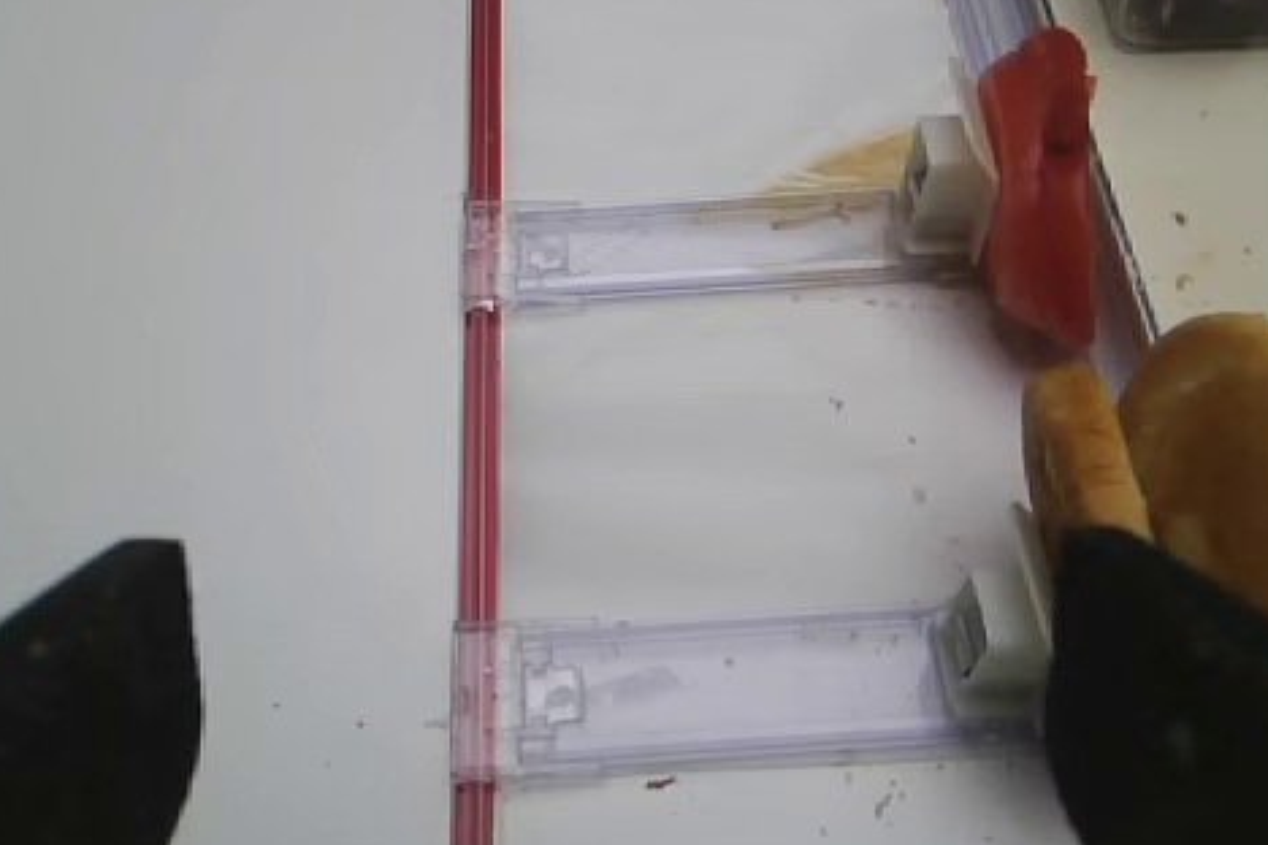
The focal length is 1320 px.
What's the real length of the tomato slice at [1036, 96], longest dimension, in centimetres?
8.0 centimetres
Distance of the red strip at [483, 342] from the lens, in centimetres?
39.1 centimetres
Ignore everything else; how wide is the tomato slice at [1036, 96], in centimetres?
2.3 centimetres
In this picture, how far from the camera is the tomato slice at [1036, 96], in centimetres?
35.4 centimetres
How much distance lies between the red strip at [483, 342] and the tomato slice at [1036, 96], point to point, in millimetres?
169 millimetres
